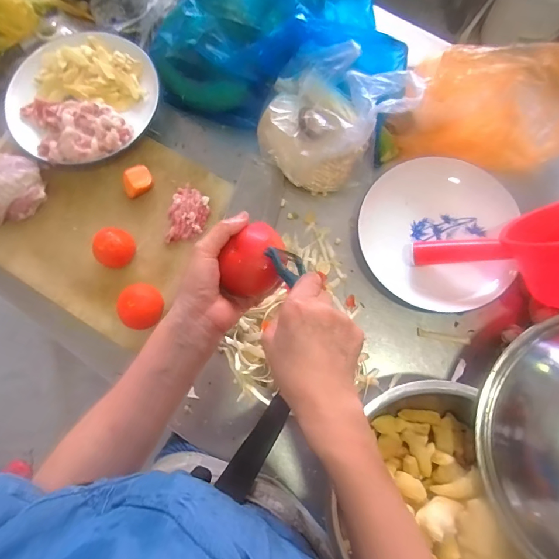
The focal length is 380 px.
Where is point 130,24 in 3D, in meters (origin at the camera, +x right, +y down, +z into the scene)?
(-0.251, -0.428, 0.639)

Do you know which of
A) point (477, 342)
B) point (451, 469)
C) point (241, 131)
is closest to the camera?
point (451, 469)

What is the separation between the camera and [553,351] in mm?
532

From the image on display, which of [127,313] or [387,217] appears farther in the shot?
[387,217]

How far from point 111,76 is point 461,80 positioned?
0.528 meters

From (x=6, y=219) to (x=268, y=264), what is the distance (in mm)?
479

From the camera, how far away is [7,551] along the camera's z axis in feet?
0.739

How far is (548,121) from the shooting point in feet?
1.951

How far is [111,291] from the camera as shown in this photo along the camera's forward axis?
1.865ft

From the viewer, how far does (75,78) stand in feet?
2.020

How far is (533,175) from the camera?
0.633 m

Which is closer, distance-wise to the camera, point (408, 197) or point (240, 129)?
point (408, 197)

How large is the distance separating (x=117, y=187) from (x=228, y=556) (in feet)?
1.799

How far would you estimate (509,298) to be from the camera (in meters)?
0.582

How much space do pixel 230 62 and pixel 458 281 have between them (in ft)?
1.580

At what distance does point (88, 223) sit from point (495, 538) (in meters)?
0.705

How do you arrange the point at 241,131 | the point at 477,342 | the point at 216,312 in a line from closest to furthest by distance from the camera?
the point at 216,312 < the point at 477,342 < the point at 241,131

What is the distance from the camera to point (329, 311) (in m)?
0.331

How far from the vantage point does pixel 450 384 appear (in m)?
0.490

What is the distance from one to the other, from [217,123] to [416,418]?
0.574 m

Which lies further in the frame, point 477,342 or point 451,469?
point 477,342

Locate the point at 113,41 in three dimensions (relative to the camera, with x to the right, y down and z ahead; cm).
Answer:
(-28.0, -40.0, 63.9)

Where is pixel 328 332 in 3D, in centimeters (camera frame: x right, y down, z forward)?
(4.2, 4.5, 32.5)
